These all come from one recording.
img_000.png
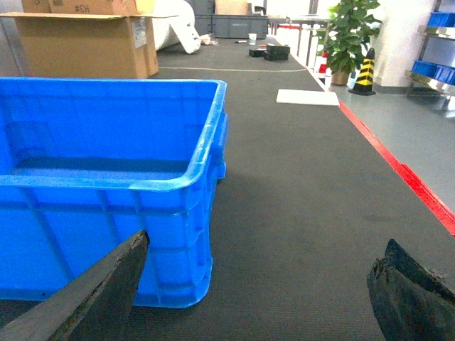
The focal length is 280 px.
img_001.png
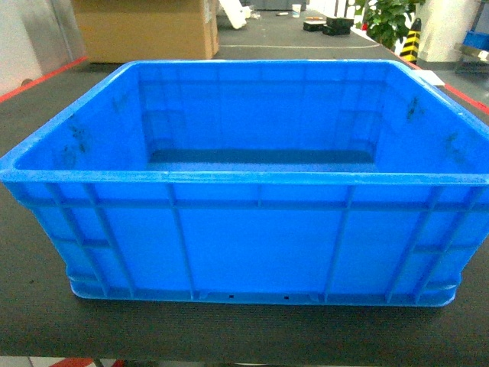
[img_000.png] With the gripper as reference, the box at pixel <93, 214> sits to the left.
